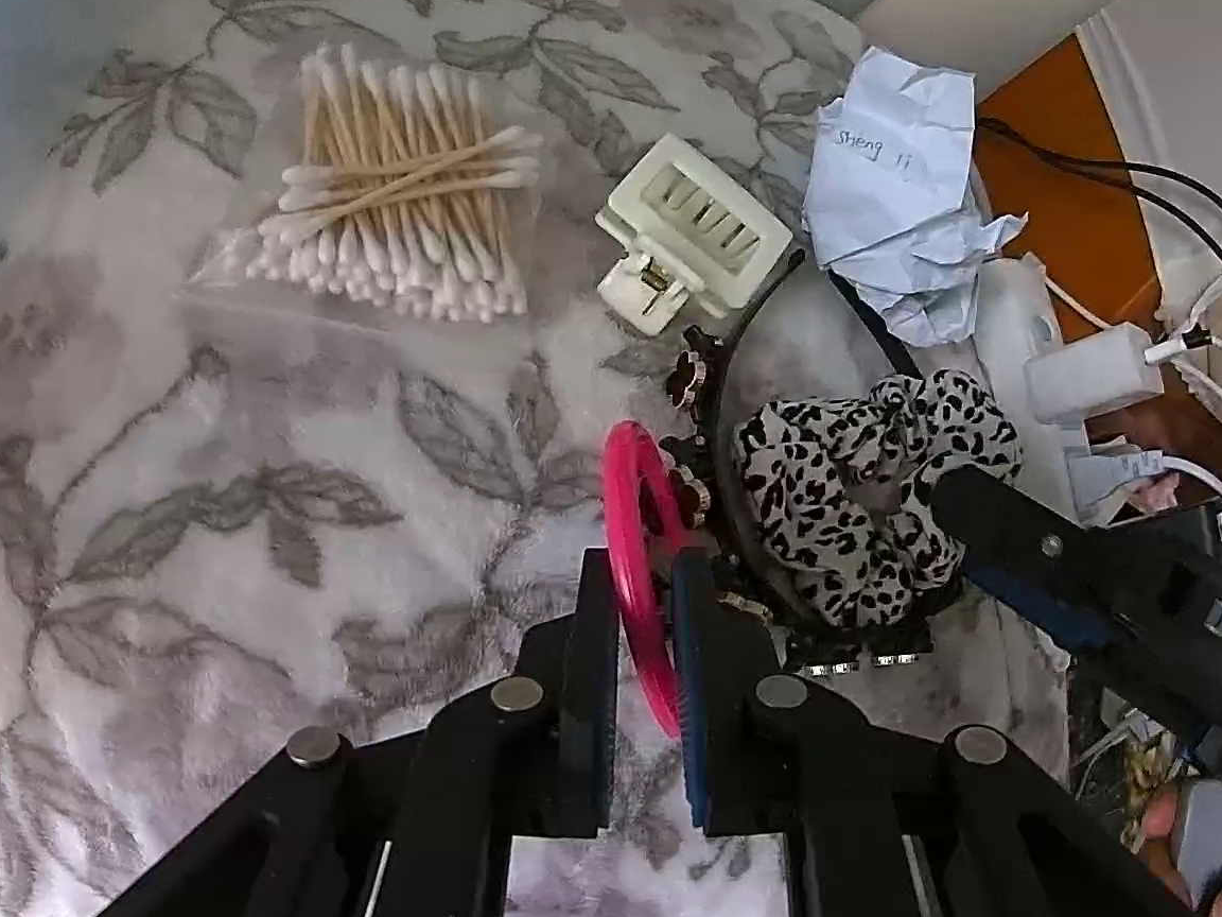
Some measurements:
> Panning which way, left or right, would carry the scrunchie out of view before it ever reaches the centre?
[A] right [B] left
B
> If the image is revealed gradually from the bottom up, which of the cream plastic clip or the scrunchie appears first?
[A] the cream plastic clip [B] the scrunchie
B
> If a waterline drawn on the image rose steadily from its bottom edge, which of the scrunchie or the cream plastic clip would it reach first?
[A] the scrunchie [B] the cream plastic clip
A
